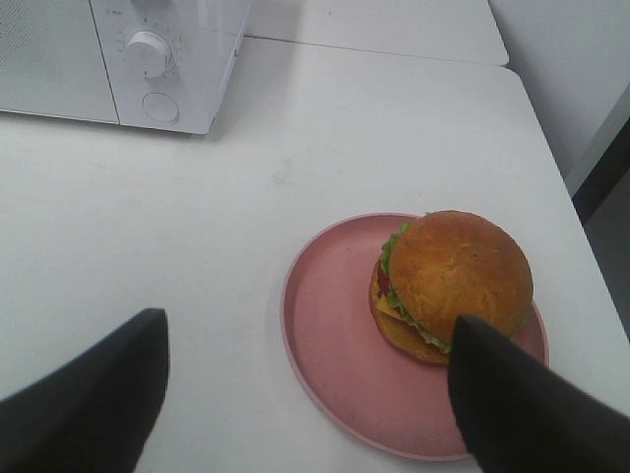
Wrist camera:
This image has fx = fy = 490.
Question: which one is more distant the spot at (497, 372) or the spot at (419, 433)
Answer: The spot at (419, 433).

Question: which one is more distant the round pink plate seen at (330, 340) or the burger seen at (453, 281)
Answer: The round pink plate.

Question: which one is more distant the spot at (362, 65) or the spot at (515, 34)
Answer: The spot at (515, 34).

